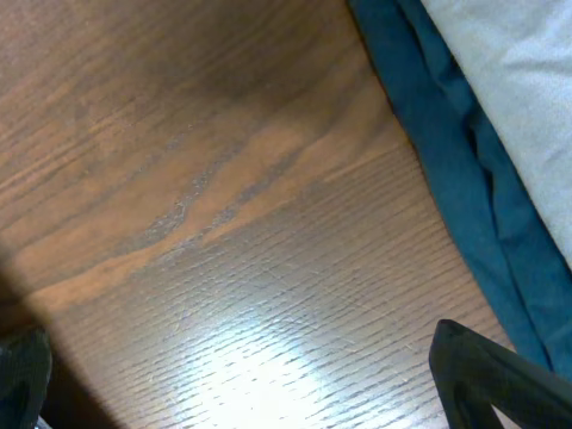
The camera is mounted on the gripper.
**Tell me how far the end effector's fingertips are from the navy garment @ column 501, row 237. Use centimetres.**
Around 16.5 cm.

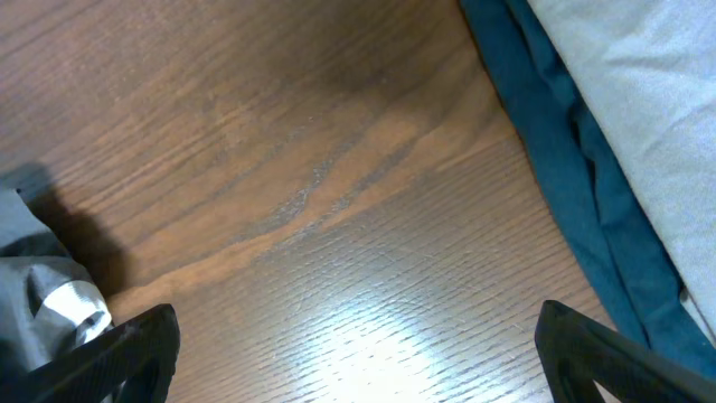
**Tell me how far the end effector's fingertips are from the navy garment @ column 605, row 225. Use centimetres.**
Around 16.7 cm.

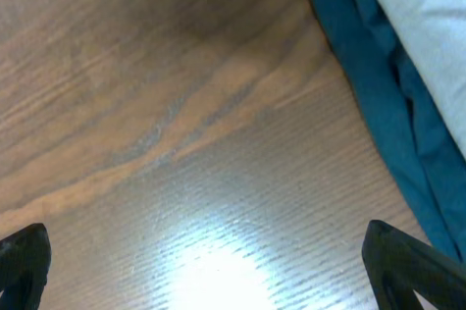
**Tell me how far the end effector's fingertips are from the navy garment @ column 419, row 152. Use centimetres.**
Around 16.6 cm.

